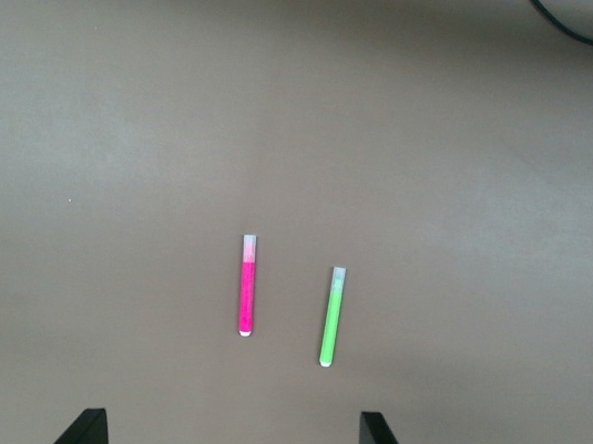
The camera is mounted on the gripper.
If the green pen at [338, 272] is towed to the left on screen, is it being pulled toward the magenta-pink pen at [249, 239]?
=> Yes.
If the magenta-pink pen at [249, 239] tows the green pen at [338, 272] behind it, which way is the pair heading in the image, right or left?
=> Left.
